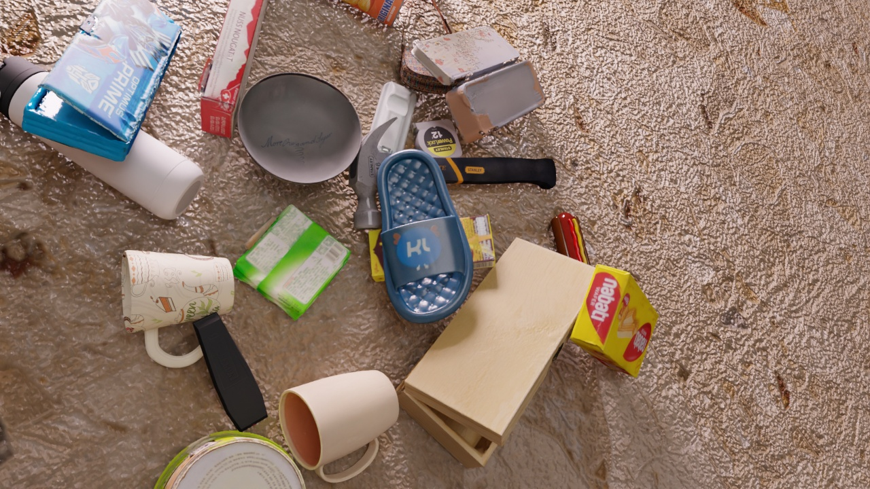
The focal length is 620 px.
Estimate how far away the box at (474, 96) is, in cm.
87.0
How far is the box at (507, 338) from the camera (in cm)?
73.3
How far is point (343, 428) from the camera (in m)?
0.608
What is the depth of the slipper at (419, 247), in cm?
71.5
